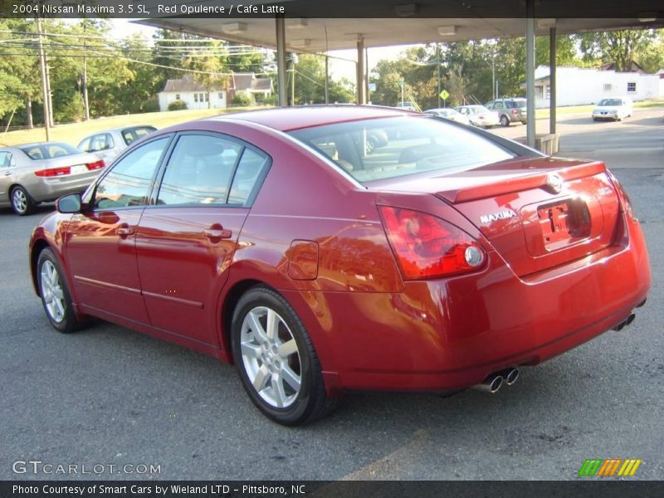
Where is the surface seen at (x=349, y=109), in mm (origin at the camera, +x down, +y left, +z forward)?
(-901, -110, 4590)

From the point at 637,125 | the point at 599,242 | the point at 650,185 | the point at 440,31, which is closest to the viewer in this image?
the point at 599,242

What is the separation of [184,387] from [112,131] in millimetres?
15296

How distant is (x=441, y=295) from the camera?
304 cm

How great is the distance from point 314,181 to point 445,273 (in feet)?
2.83

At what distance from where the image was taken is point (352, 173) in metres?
3.61

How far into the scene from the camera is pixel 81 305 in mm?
5371

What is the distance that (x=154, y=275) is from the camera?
4.41 metres

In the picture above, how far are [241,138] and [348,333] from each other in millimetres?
1413

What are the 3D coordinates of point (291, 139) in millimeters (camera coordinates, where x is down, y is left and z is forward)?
(-594, 217, 3846)

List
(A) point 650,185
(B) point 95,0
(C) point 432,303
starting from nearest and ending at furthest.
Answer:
(C) point 432,303 → (A) point 650,185 → (B) point 95,0

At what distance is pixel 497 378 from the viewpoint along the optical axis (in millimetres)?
3219

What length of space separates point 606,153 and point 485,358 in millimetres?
20627

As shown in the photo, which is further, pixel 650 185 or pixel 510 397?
pixel 650 185

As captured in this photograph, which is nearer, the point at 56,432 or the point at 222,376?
the point at 56,432

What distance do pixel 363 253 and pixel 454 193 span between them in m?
0.49

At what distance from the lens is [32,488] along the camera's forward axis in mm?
3281

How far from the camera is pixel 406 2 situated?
16.2 meters

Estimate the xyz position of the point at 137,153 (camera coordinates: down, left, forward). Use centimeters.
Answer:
(-66, 135, 494)

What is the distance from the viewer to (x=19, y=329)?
5.93m

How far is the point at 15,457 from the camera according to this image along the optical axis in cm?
358

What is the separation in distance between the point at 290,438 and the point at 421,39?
22.0 meters

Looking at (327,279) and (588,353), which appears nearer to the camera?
(327,279)
